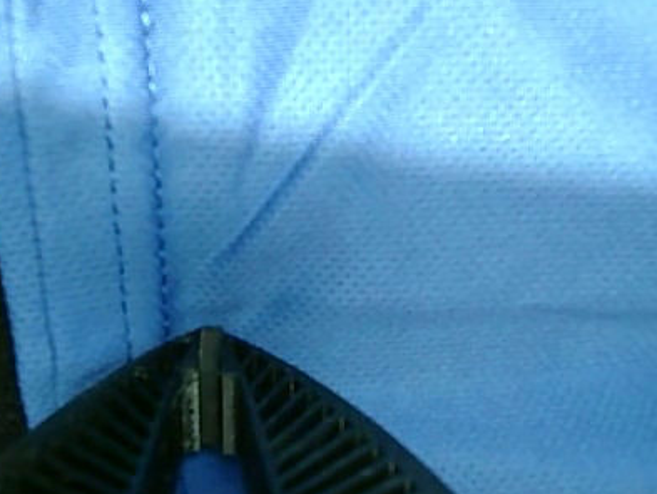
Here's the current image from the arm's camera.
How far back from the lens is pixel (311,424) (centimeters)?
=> 10.4 cm
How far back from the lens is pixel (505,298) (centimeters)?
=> 14.4 cm
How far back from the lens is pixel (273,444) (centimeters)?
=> 10.0 cm
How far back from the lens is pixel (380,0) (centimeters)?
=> 12.3 cm
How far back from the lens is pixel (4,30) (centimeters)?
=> 10.8 cm
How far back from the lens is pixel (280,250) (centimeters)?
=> 13.1 cm
